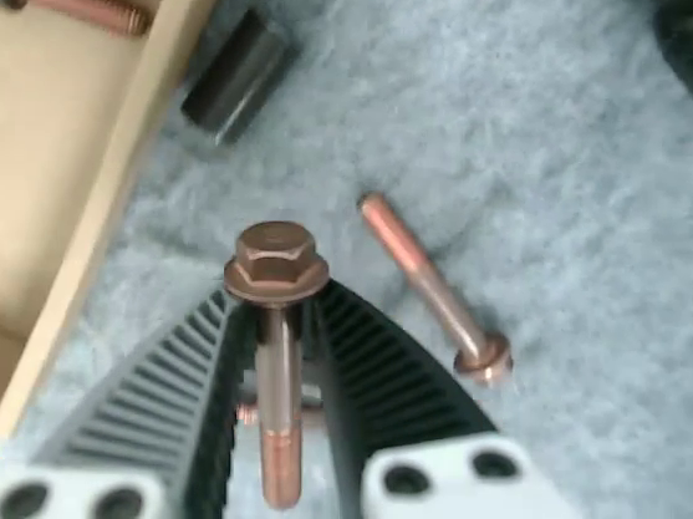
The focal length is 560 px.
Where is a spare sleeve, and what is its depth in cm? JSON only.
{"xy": [235, 79], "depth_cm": 15.0}
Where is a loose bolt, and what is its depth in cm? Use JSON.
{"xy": [423, 281], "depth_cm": 18.4}
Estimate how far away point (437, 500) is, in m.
0.071
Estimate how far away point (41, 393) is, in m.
0.209
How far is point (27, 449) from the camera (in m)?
0.220
